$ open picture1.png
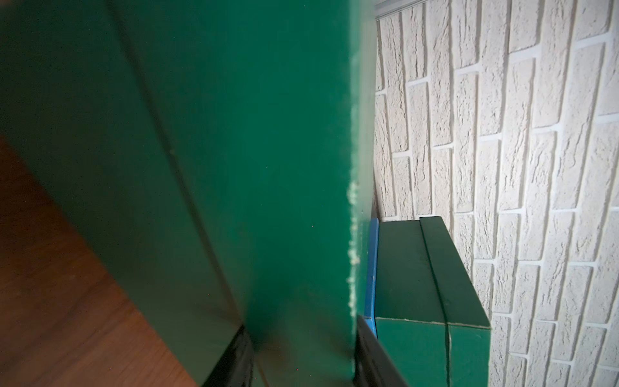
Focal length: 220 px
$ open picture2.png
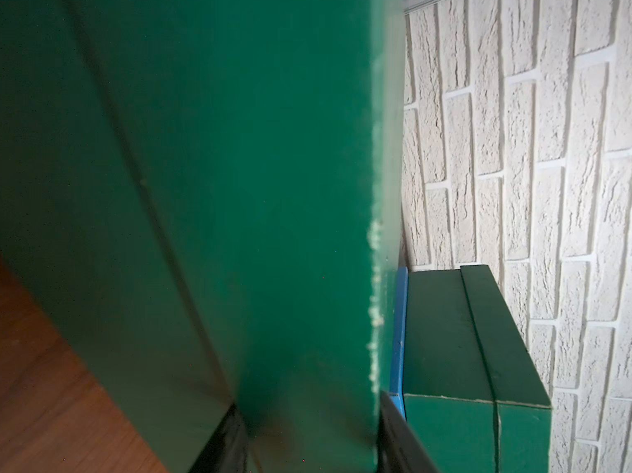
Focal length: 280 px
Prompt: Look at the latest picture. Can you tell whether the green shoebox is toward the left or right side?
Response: right

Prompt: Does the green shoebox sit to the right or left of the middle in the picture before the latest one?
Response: right

